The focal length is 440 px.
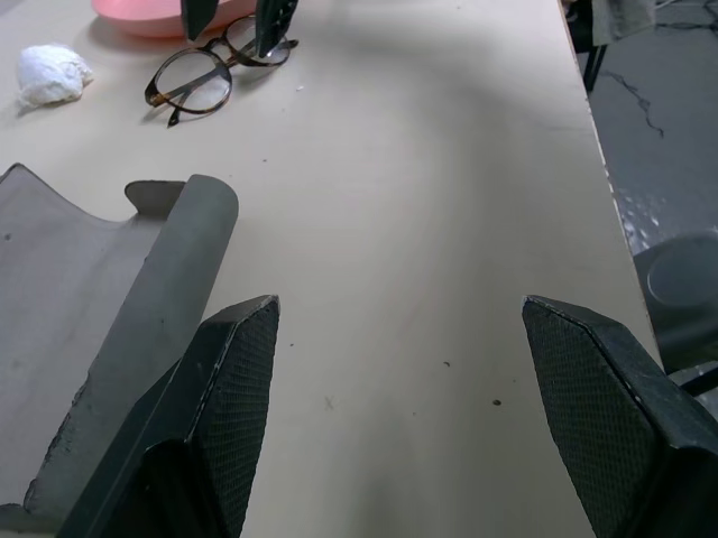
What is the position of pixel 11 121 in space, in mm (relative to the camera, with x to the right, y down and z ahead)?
(-256, -111, 321)

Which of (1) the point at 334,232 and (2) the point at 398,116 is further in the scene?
(2) the point at 398,116

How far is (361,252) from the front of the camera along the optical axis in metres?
0.202

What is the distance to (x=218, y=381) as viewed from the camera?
66 millimetres

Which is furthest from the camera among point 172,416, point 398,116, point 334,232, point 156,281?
point 398,116

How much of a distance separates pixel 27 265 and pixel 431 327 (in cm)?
20.2

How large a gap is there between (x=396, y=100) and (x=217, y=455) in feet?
0.843

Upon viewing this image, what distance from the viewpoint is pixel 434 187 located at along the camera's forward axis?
8.79 inches

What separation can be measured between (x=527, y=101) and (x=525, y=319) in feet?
0.669

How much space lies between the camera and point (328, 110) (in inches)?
11.04

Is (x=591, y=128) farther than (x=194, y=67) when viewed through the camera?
No

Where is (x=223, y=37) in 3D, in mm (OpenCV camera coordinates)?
(-114, -197, 367)

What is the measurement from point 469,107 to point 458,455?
20.4 cm

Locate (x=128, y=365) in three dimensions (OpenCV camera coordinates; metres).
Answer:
(-0.077, 0.032, 0.146)

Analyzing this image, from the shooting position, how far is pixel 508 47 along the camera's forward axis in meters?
0.305

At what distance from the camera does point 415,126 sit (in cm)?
25.8

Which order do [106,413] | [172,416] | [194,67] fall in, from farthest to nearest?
1. [194,67]
2. [106,413]
3. [172,416]

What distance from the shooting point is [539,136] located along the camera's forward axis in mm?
241

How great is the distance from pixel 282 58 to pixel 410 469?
304 mm

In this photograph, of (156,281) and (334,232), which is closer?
(156,281)

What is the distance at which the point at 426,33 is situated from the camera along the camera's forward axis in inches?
13.05

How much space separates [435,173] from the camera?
0.230 m

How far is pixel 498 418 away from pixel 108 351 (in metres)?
0.131
